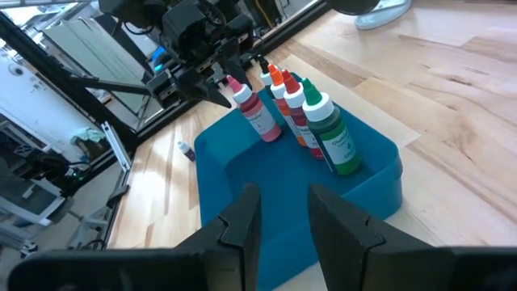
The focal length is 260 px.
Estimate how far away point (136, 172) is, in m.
0.630
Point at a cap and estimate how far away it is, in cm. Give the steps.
Position in the image: (292, 84)
Edges: (283, 69), (294, 91)
Size in pixels = sqrt((294 - 283)^2 + (91 - 69)^2) = 25 px
Real size ≈ 2.5 cm
Depth = focal length * real size / size in pixels = 260 * 2.5 / 25 = 26.0 cm
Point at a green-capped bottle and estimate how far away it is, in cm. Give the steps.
Position in the image: (325, 124)
Edges: (312, 132), (342, 119)
Size in pixels = sqrt((342 - 312)^2 + (132 - 119)^2) = 33 px
Real size ≈ 3.1 cm
Depth = focal length * real size / size in pixels = 260 * 3.1 / 33 = 24.4 cm
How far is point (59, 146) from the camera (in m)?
3.448
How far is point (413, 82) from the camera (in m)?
0.343
